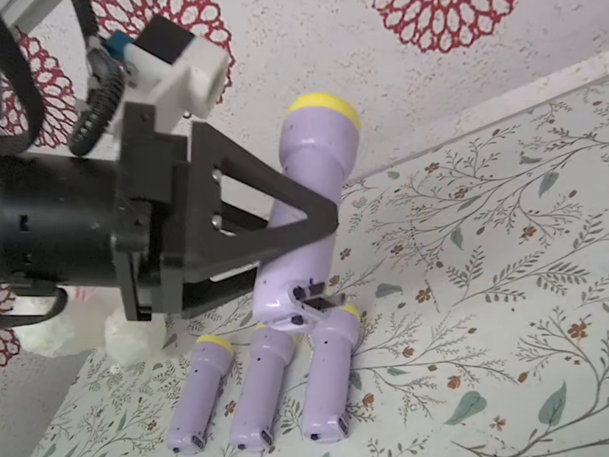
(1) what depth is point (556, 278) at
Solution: 15.8 in
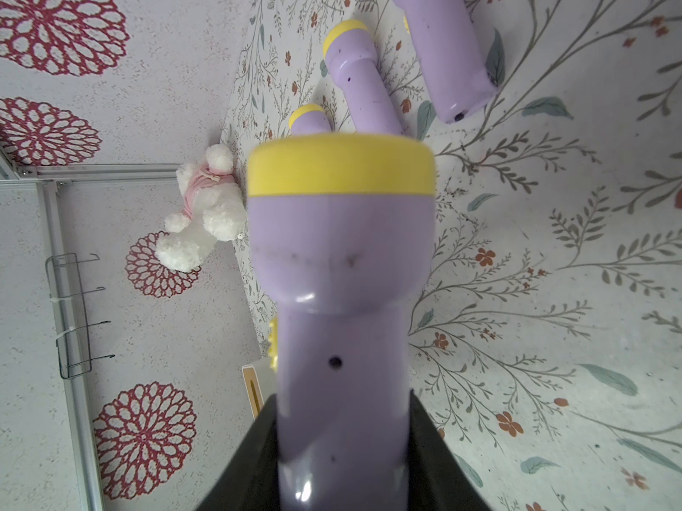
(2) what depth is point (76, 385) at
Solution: 23.7 in
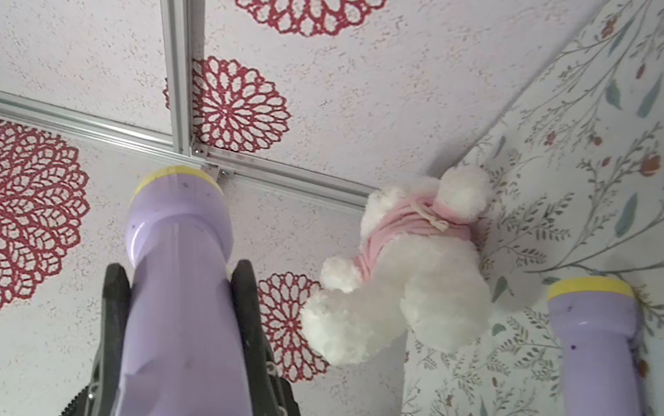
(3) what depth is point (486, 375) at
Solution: 19.2 in
